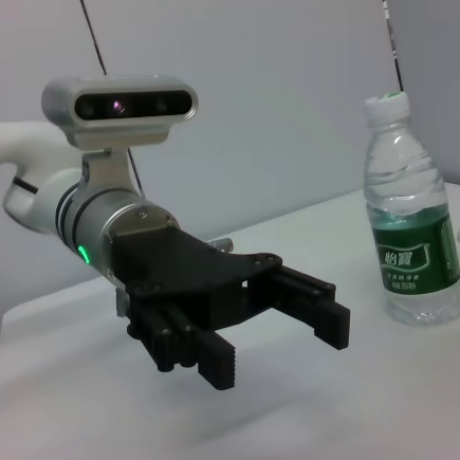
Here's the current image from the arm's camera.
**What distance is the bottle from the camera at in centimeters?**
47.3 cm.

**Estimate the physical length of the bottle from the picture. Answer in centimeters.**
18.0 cm.

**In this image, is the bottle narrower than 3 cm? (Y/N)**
N.

